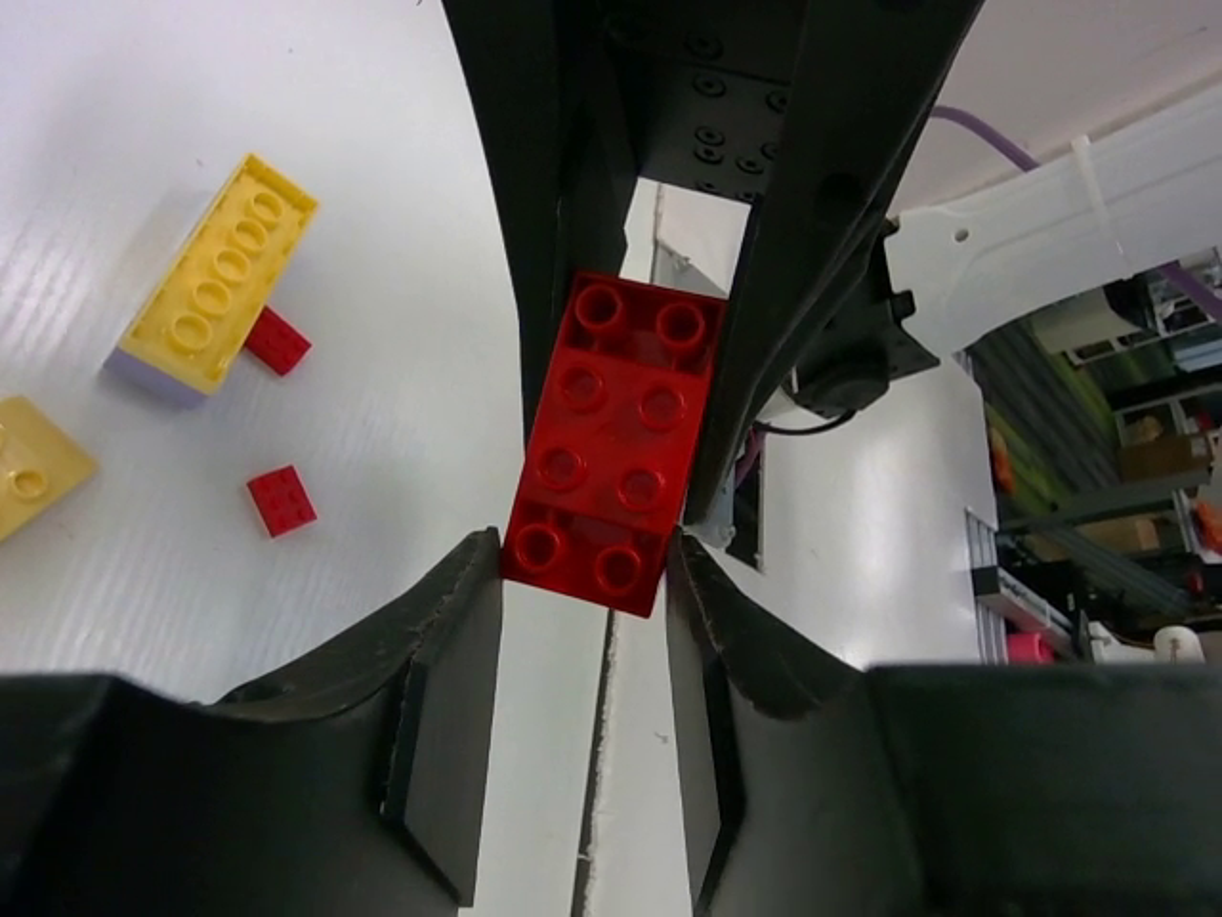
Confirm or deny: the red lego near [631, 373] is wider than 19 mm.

Yes

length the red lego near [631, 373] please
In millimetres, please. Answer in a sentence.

My estimate is 62 mm.

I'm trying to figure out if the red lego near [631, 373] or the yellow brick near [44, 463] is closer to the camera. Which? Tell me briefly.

Should be the red lego.

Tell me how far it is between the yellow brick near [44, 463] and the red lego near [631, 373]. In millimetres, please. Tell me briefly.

196 mm

